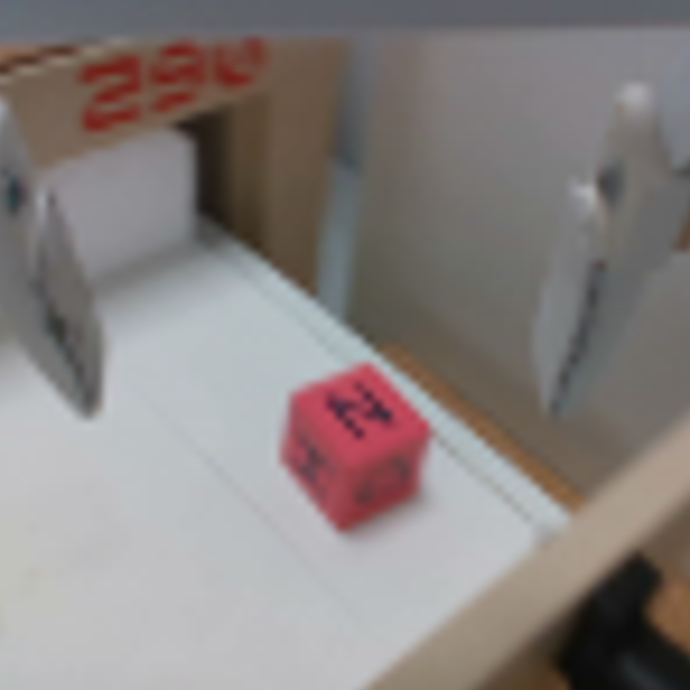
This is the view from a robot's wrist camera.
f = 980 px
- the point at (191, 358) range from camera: 373 millimeters.
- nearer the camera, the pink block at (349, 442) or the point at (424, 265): The pink block at (349, 442).
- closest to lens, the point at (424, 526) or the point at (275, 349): The point at (424, 526).
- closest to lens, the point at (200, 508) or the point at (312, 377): The point at (200, 508).
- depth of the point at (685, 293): 393 millimeters.
